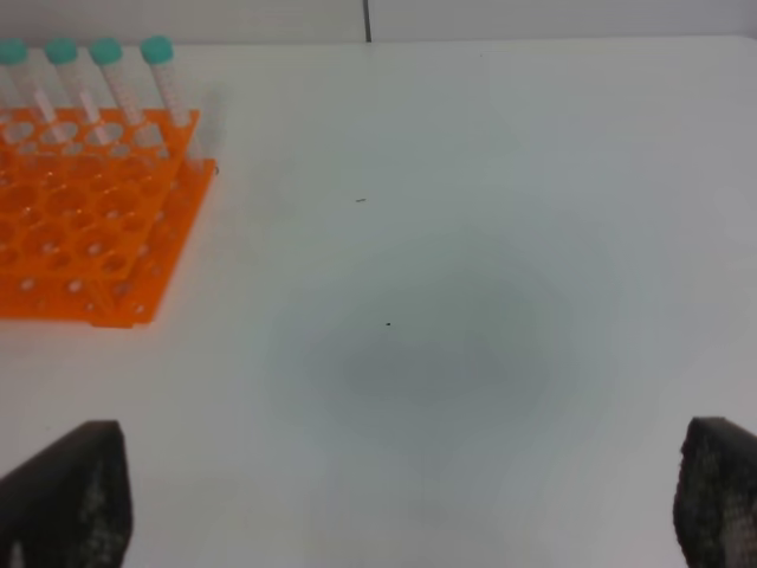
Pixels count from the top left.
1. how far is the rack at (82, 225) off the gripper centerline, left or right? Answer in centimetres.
left 20.2 cm
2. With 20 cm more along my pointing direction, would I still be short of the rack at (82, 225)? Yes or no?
yes
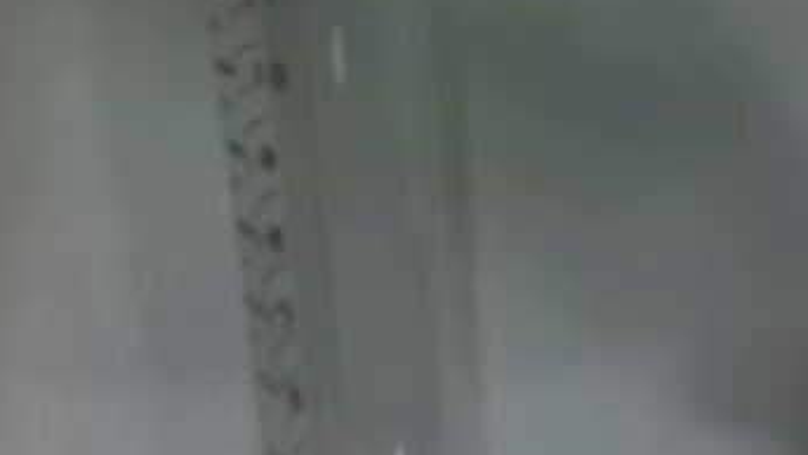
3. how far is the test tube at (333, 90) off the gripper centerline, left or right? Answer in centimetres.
left 0.6 cm
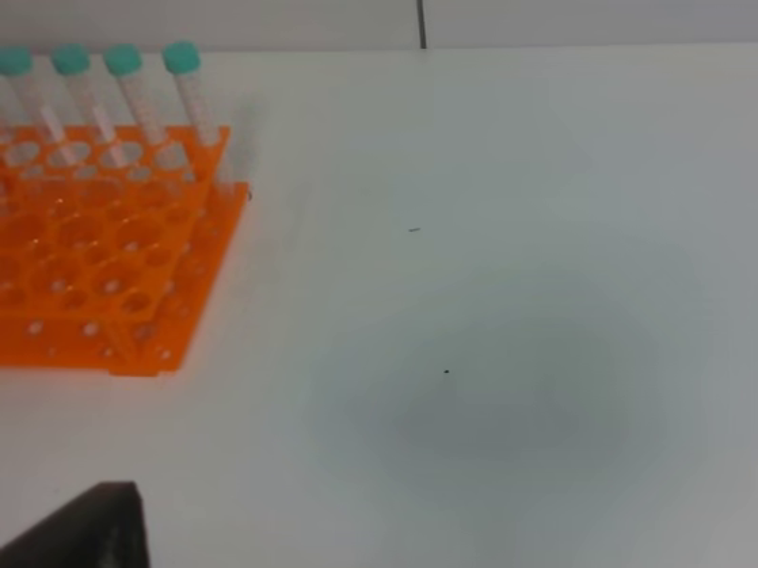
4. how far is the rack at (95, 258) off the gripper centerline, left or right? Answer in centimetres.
left 20.1 cm
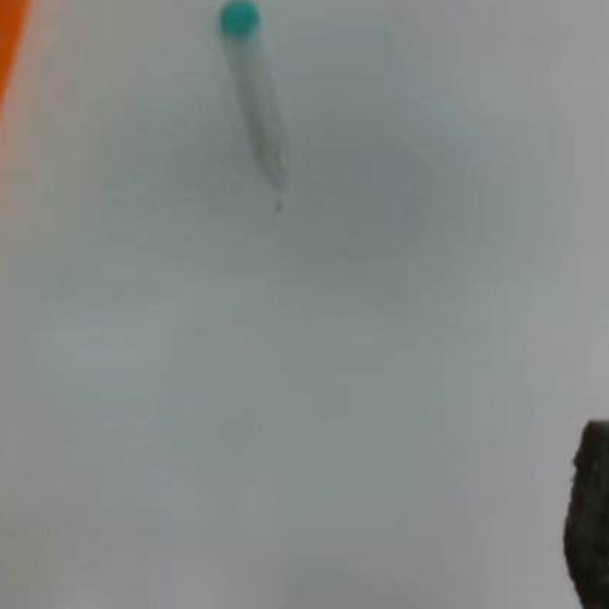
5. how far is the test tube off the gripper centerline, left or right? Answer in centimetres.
right 3.0 cm
